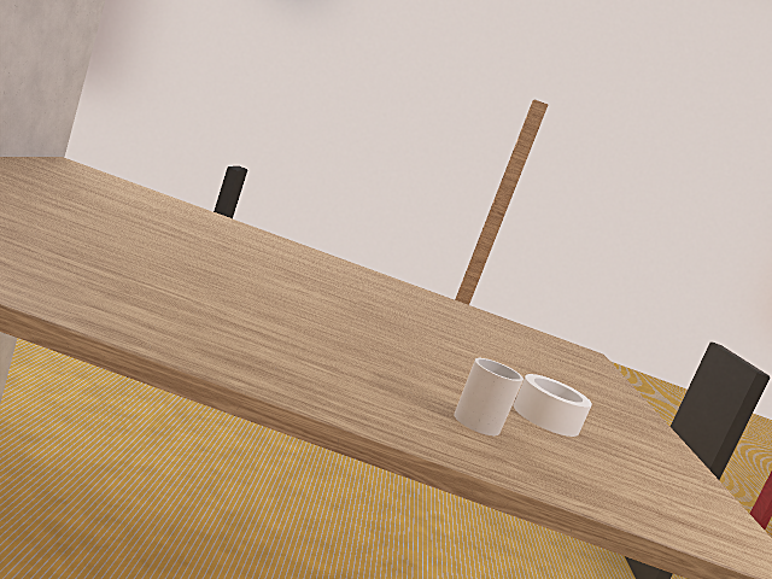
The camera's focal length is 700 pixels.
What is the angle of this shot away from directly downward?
Approximately 79°
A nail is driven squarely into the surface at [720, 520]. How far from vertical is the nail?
Approximately 0°
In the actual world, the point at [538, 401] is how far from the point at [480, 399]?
Approximately 6.1in
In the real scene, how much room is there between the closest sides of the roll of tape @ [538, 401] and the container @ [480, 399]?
Approximately 3.6in
